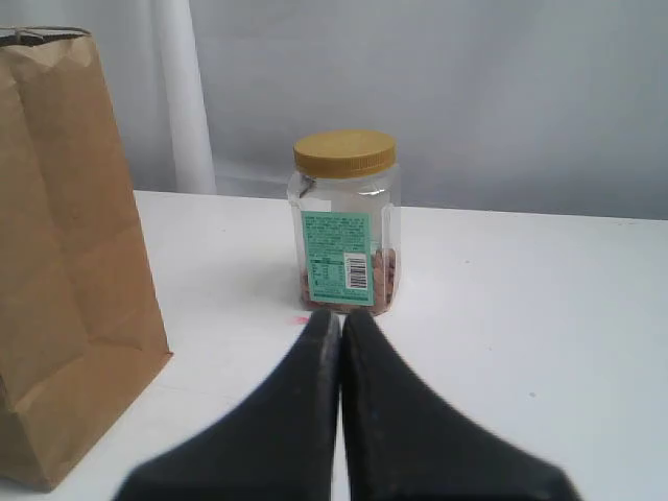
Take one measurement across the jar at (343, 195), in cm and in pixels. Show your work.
Physical size ≈ 17.3 cm
Edge pixels: (343, 129), (343, 311)
Size in the image = 311 - 129 = 182 px
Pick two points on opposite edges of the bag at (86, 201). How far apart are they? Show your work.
Physical size ≈ 28.8 cm
Edge pixels: (86, 31), (86, 453)
Size in the image = 453 - 31 = 422 px
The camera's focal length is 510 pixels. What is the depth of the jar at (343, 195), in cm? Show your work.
Depth = focal length × physical size / size in the image = 510 × 17.3 / 182 = 48.5 cm
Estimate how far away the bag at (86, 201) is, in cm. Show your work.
Depth = focal length × physical size / size in the image = 510 × 28.8 / 422 = 34.8 cm
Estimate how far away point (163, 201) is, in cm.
79.3
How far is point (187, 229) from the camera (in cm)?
69.6
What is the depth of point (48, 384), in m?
0.332
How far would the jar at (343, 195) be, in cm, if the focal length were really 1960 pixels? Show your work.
Depth = focal length × physical size / size in the image = 1960 × 17.3 / 182 = 186.3 cm
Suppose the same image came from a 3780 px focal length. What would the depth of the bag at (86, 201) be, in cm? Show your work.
Depth = focal length × physical size / size in the image = 3780 × 28.8 / 422 = 258.0 cm
